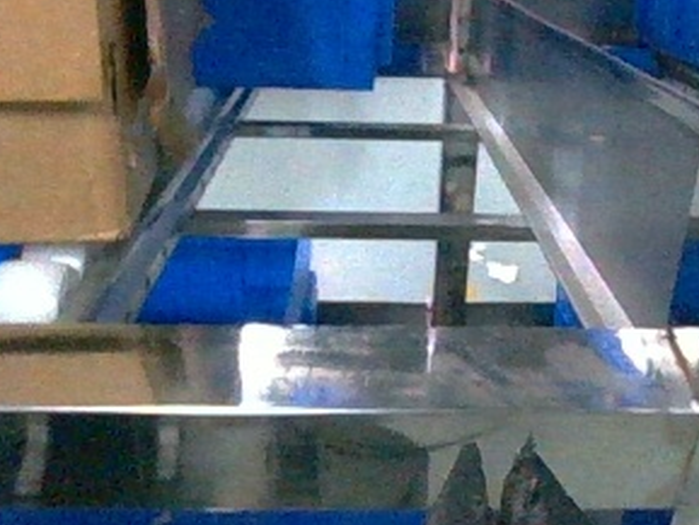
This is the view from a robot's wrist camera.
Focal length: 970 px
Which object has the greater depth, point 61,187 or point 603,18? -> point 603,18
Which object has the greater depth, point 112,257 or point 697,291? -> point 112,257
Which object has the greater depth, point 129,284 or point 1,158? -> point 129,284
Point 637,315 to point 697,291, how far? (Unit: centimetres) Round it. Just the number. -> 12
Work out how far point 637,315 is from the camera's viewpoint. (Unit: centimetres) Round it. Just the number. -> 39
